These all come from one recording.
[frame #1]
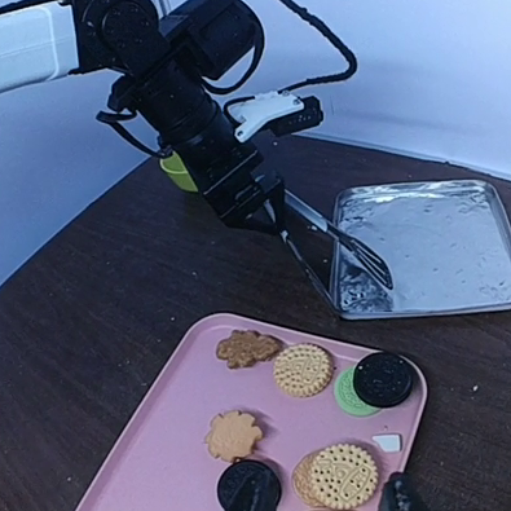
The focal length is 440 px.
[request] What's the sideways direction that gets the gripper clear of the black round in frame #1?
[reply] Left
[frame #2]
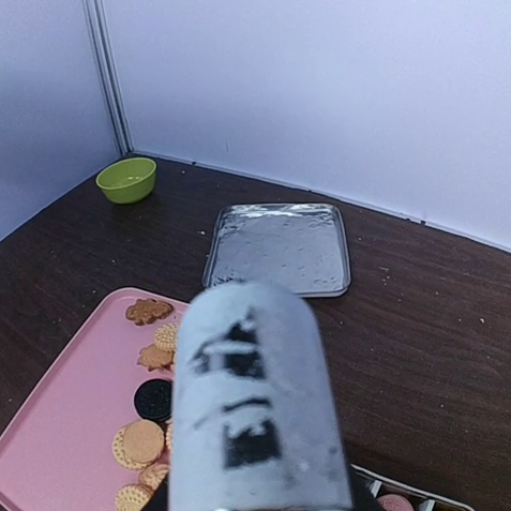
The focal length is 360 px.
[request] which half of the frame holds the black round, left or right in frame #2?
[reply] Left
